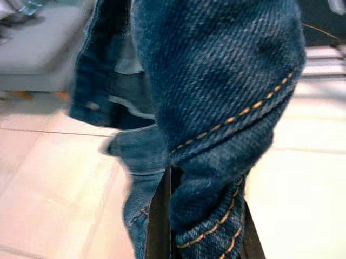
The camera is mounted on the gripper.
Q: Which is nearest the camera out of the stitched hem @ (216,216) and the spot at (91,189)?
A: It looks like the stitched hem @ (216,216) is nearer.
Q: How much farther off is the spot at (104,45) than the spot at (185,173)? Measure in centimetres. No need to be exact.
A: It's 9 centimetres deeper.
Q: The spot at (91,189) and the stitched hem @ (216,216): distance? Measure in centimetres. No need to be exact.
A: About 99 centimetres, straight-line.
Q: Need to know how much deeper the spot at (109,61) is than the spot at (160,233). Measure in centimetres. No need to be exact.
A: 9 centimetres more distance.
Q: Is the spot at (267,126) less than 5 centimetres out from the lens? Write 1 for yes and 0 for no.
A: 0
